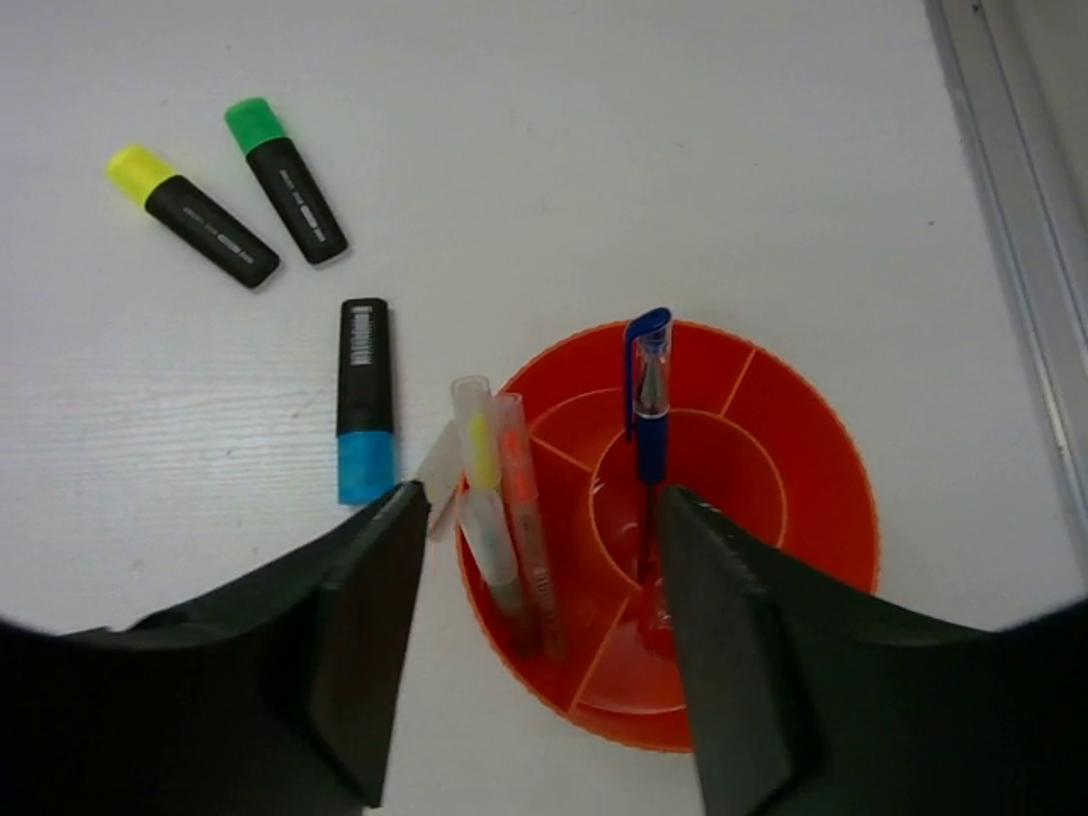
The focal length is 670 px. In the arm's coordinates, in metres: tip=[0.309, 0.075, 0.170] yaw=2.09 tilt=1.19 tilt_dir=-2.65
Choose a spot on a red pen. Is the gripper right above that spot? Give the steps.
Red pen: pixel (521, 504)
Going straight down, the gripper lands at: (526, 552)
Gap right in the image ≈ -0.002 m
Gap up in the image ≈ 0.016 m
Image right, in the arm's axes = (cos(yaw), sin(yaw)) = (cos(2.09), sin(2.09)) = (-0.496, 0.868)
Image up, in the arm's axes = (-sin(yaw), cos(yaw)) = (-0.868, -0.496)
Move = gap right × image right + gap up × image up = -0.002 × (-0.496, 0.868) + 0.016 × (-0.868, -0.496) = (-0.013, -0.010) m
Goal = tip + move = (0.309, 0.075) + (-0.013, -0.010) = (0.296, 0.065) m
Length of the move = √((-0.013)² + (-0.010)²) = 0.016 m
Lined up (within 0.02 m)? 0.016 < 0.02, so yes
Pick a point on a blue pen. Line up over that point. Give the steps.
Blue pen: pixel (646, 398)
Going straight down, the gripper lands at: (526, 552)
Gap right in the image ≈ 0.034 m
Gap up in the image ≈ 0.037 m
Image right, in the arm's axes = (cos(yaw), sin(yaw)) = (cos(2.09), sin(2.09)) = (-0.496, 0.868)
Image up, in the arm's axes = (-sin(yaw), cos(yaw)) = (-0.868, -0.496)
Move = gap right × image right + gap up × image up = 0.034 × (-0.496, 0.868) + 0.037 × (-0.868, -0.496) = (-0.049, 0.011) m
Goal = tip + move = (0.309, 0.075) + (-0.049, 0.011) = (0.260, 0.086) m
Length of the move = √((-0.049)² + 0.011²) = 0.050 m
Lined up before the move (within 0.02 m)? 0.050 ≥ 0.02, so no
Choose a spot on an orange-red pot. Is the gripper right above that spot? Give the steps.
Orange-red pot: pixel (799, 493)
Going straight down, the gripper lands at: (526, 552)
Gap right in the image ≈ 0.111 m
Gap up in the image ≈ 0.025 m
Image right, in the arm's axes = (cos(yaw), sin(yaw)) = (cos(2.09), sin(2.09)) = (-0.496, 0.868)
Image up, in the arm's axes = (-sin(yaw), cos(yaw)) = (-0.868, -0.496)
Move = gap right × image right + gap up × image up = 0.111 × (-0.496, 0.868) + 0.025 × (-0.868, -0.496) = (-0.077, 0.084) m
Goal = tip + move = (0.309, 0.075) + (-0.077, 0.084) = (0.232, 0.159) m
Length of the move = √((-0.077)² + 0.084²) = 0.114 m
Lined up (within 0.02 m)? 0.114 ≥ 0.02, so no
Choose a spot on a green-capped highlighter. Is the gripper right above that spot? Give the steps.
Green-capped highlighter: pixel (288, 179)
Going straight down, the gripper lands at: (526, 552)
Gap right in the image ≈ -0.126 m
Gap up in the image ≈ 0.201 m
Image right, in the arm's axes = (cos(yaw), sin(yaw)) = (cos(2.09), sin(2.09)) = (-0.496, 0.868)
Image up, in the arm's axes = (-sin(yaw), cos(yaw)) = (-0.868, -0.496)
Move = gap right × image right + gap up × image up = -0.126 × (-0.496, 0.868) + 0.201 × (-0.868, -0.496) = (-0.112, -0.209) m
Goal = tip + move = (0.309, 0.075) + (-0.112, -0.209) = (0.197, -0.134) m
Length of the move = √((-0.112)² + (-0.209)²) = 0.237 m
Lined up (within 0.02 m)? 0.237 ≥ 0.02, so no
